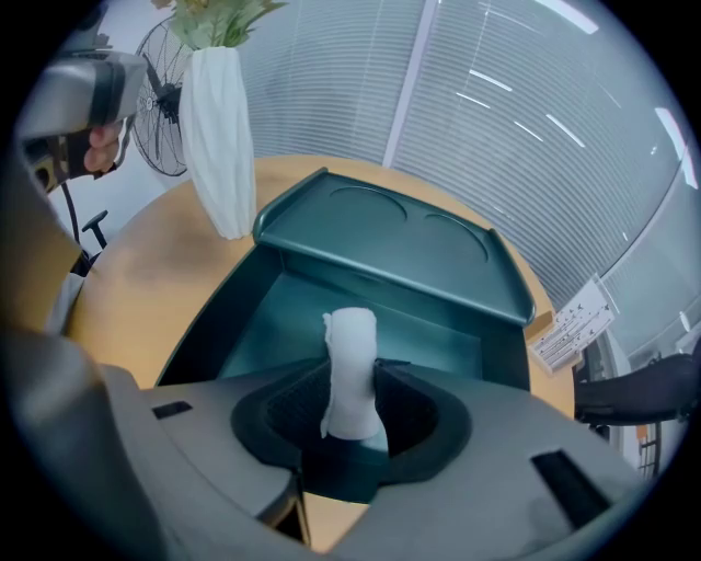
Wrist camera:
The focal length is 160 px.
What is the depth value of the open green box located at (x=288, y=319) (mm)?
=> 147mm
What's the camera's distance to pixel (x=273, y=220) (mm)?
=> 124mm
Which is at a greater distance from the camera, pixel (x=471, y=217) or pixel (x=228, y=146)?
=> pixel (x=471, y=217)
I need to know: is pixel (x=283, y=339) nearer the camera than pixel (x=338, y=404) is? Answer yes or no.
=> no
